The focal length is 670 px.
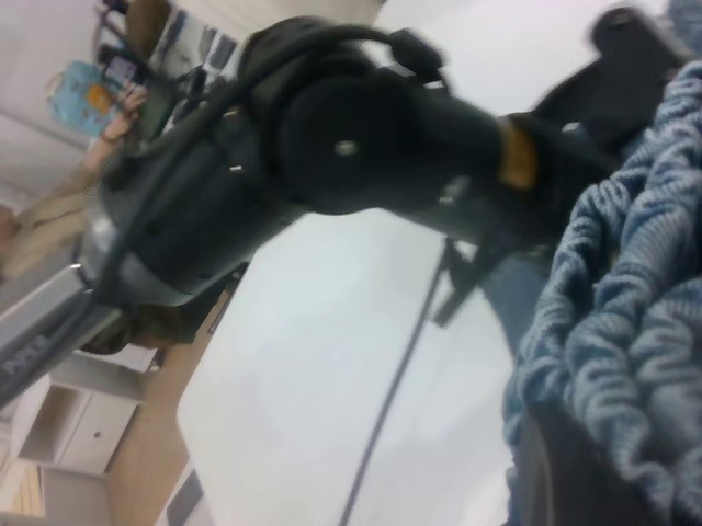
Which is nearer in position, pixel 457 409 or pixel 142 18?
pixel 457 409

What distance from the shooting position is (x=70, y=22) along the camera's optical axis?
103.47 inches

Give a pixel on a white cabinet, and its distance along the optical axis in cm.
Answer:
(66,427), 326.9 cm

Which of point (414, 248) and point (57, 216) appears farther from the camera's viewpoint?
point (57, 216)

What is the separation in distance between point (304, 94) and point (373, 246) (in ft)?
1.257

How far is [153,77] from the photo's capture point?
218.1 cm

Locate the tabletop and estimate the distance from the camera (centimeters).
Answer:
(318, 373), 62.7 centimeters

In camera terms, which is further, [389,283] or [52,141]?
[52,141]

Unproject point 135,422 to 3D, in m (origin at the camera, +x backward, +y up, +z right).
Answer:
(-3.271, -0.747, -1.021)

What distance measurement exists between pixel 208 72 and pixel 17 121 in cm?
151.8

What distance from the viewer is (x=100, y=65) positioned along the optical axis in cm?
234.4

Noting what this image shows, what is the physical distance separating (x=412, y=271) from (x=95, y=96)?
7.182ft

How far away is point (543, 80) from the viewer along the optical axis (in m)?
0.542

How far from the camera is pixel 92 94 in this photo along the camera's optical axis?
7.965ft

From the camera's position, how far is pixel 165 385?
3.128m

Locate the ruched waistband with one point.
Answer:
(625, 329)

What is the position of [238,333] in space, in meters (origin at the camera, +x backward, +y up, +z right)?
(-0.792, -0.076, -0.127)

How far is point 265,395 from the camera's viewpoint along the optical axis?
0.690 meters

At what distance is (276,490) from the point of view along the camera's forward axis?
614mm

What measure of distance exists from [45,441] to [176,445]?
94.0cm
